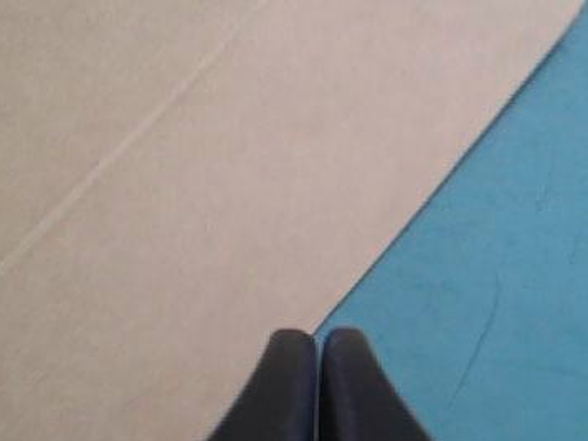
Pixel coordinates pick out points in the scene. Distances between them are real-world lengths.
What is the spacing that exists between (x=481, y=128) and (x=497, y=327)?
0.259ft

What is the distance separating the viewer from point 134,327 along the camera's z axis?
0.966ft

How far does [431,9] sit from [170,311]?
16.3 cm

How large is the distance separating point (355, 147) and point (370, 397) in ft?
0.737

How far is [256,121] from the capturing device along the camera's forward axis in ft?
1.047

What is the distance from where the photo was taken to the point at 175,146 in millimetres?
315

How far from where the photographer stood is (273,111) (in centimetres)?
32.1

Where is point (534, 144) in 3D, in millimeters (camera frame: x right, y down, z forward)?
(95, -30, 320)

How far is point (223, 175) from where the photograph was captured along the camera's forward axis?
0.312 m

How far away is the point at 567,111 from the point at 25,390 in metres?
0.229

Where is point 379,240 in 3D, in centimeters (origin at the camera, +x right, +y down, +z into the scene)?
(3.2, 0.7, 30.6)

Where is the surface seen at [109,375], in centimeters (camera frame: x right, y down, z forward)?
(-6.4, 5.4, 28.9)

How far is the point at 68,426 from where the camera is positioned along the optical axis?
284 millimetres

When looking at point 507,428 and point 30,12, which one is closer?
point 507,428

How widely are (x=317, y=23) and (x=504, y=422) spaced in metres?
0.170

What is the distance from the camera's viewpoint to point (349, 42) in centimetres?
33.1

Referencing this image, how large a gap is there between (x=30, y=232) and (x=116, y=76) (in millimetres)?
69

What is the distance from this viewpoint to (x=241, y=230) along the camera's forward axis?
1.004 feet

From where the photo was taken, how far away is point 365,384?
10.2 cm
